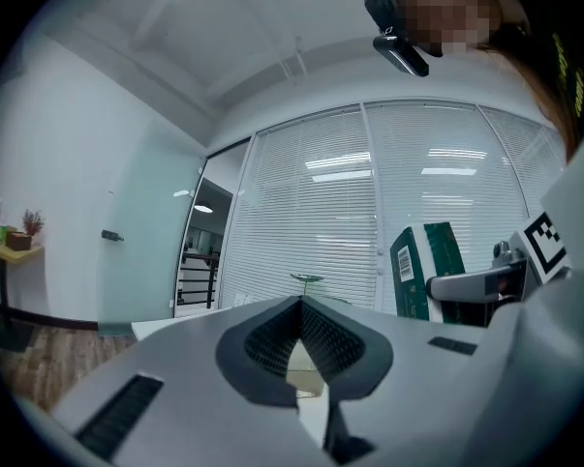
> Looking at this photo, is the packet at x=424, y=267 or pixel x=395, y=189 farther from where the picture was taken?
Pixel x=395, y=189.
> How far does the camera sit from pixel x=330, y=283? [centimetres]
77.7cm.
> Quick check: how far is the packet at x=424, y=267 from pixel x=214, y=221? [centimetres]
418.0cm.
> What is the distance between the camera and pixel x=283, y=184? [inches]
43.6in.
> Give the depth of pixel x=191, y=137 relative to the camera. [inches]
64.3in.
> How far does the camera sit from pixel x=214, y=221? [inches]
143.9in.
